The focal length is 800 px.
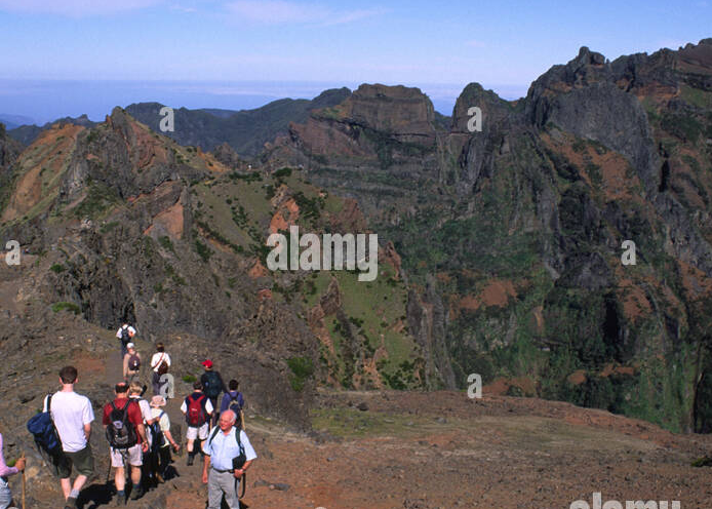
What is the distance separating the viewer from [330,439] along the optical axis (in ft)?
67.3

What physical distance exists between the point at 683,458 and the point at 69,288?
1914cm

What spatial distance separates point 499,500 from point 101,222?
107 feet

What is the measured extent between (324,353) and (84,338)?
35933mm

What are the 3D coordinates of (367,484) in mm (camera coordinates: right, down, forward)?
(222, 4481, 15378)

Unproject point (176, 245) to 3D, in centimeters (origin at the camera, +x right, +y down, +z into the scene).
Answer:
(-1044, -49, 4636)

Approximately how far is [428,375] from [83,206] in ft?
97.6

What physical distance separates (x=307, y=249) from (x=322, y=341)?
23.8 ft

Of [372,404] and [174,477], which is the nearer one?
[174,477]

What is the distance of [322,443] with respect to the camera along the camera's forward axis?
766 inches

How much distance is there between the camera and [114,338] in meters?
23.0

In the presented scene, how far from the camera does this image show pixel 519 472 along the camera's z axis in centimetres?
1798

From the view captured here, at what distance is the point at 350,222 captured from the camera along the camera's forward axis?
66.9 m

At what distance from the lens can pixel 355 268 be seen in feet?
213

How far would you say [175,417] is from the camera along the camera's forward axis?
17120 millimetres

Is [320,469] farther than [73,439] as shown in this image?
Yes

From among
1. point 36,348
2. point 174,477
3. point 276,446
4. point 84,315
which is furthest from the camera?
point 84,315

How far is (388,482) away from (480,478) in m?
2.28

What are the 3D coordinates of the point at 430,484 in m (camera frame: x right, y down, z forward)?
(1.48, 4.62, 15.91)

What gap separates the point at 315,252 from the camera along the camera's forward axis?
6135 cm

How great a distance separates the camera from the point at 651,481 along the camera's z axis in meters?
16.7

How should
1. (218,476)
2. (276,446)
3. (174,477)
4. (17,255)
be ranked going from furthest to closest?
1. (17,255)
2. (276,446)
3. (174,477)
4. (218,476)
